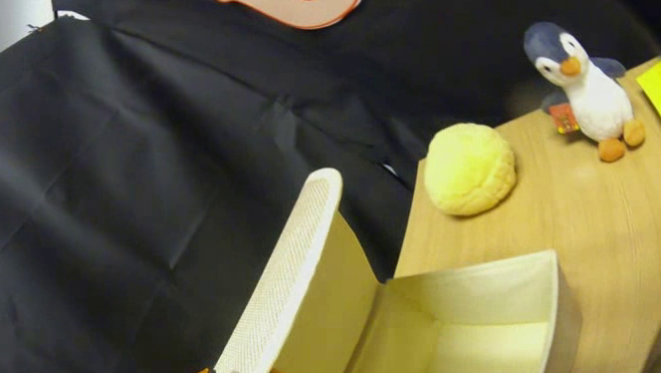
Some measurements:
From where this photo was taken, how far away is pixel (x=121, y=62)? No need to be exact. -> 77 centimeters.
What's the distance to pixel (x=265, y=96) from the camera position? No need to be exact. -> 91 centimeters.
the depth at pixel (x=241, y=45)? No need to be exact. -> 81 centimeters.
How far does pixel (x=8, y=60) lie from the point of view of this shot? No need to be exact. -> 57 centimeters.
